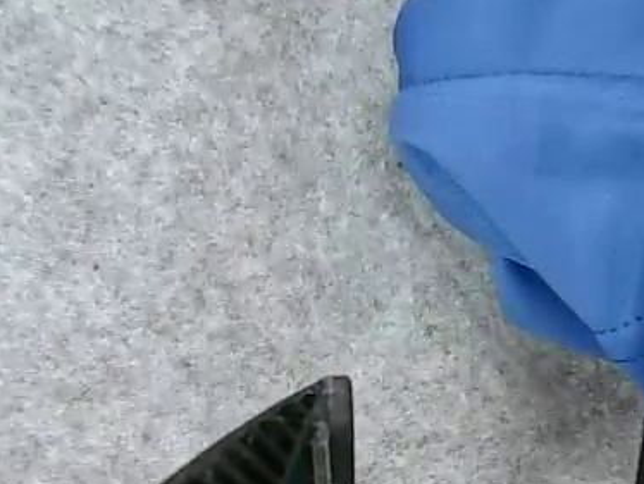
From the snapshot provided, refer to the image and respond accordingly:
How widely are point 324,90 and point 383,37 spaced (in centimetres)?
1.7

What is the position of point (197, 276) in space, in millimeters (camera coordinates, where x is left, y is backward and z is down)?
(29, -185, 8)

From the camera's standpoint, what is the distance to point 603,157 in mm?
127

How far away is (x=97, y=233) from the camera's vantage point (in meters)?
0.19

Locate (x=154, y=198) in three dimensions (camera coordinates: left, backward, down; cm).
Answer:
(3.8, -18.4, -1.0)

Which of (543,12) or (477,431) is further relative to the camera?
(477,431)

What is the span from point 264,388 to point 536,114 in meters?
0.09

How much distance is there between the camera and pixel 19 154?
186mm

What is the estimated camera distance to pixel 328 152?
0.18m

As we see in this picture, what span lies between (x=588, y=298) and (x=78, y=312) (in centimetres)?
11.8

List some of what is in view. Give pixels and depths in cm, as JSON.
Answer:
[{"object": "unfolded blue shirt", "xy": [603, 152], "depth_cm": 12.7}]

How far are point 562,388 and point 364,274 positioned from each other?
0.174 ft

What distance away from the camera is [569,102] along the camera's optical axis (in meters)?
0.13

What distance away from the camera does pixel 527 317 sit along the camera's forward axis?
0.546ft

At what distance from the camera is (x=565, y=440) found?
179 millimetres

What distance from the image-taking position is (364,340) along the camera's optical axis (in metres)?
0.18

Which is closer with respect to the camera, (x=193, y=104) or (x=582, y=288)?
(x=582, y=288)
